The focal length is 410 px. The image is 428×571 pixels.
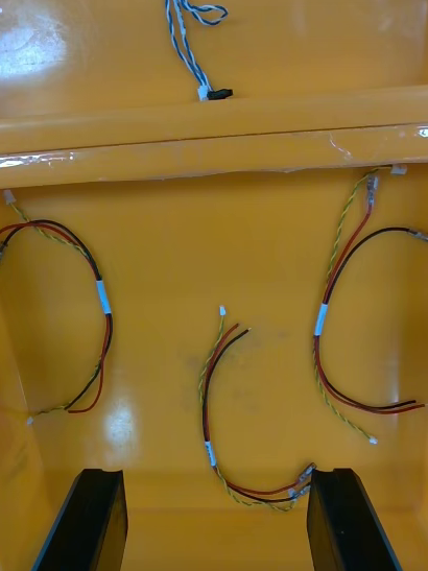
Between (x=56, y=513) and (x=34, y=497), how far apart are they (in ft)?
0.113

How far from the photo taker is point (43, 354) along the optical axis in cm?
29.9

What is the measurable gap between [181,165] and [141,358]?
0.512 ft

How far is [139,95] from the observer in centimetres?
23.6

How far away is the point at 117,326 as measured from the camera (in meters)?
0.287

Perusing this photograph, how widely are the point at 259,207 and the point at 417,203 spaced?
0.096 metres

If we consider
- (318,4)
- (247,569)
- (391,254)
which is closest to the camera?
(318,4)

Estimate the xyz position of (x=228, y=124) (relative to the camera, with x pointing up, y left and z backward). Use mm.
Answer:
(70, -6, -179)

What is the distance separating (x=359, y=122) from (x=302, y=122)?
2.5 centimetres

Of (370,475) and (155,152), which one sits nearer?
(155,152)

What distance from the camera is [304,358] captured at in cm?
28.6

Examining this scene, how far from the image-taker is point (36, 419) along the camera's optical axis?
0.318 meters

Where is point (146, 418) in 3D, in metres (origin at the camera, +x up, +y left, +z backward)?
(-0.100, 0.051, -0.311)

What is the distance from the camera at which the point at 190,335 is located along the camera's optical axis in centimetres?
28.6

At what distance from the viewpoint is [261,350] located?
286 mm

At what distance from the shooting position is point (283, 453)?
1.032 feet

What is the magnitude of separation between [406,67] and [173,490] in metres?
0.336

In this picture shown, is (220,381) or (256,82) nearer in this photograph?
(256,82)

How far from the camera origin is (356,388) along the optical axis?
0.959 ft

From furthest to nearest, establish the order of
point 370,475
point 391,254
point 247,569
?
1. point 370,475
2. point 247,569
3. point 391,254

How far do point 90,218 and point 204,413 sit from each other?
0.160 m

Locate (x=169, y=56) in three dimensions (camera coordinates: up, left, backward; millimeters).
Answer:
(128, 25, -228)

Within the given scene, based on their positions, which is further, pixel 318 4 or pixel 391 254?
pixel 391 254
